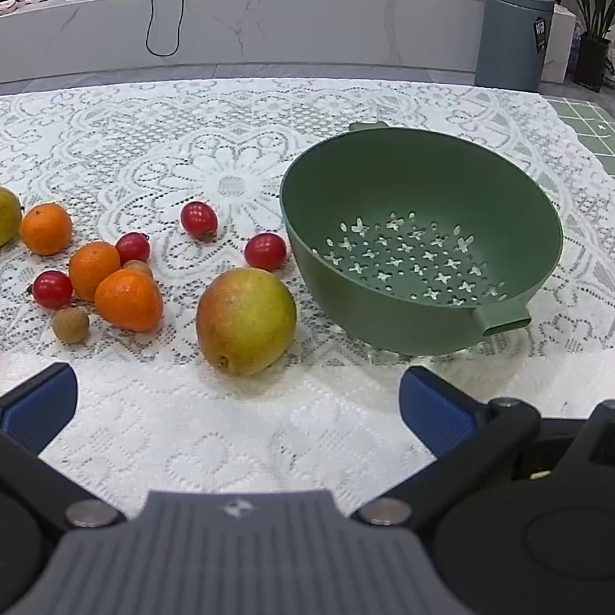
Operator: Thinking about their actual sizes, which is smaller, the orange located at (127, 299) or the larger yellow-orange fruit located at (245, 314)?
Robot: orange
Operator: Which way, left or right, should the orange located at (127, 299) be dragged across the image to reach the larger yellow-orange fruit located at (245, 314)?
Robot: right
Operator: Which way across the photo must the orange located at (127, 299) be dragged so that it reaches the green colander? Answer right or left.
Robot: right
